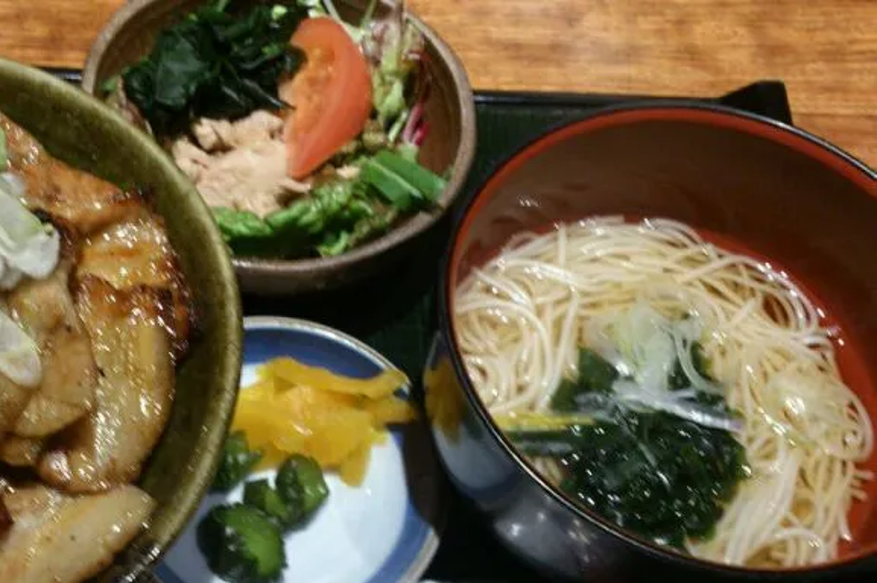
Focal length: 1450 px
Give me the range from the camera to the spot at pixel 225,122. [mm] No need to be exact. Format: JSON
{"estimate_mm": 485}
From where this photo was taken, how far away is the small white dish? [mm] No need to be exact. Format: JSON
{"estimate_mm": 425}
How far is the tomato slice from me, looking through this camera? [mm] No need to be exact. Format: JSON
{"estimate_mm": 484}
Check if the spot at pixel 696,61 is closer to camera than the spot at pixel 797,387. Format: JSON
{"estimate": false}
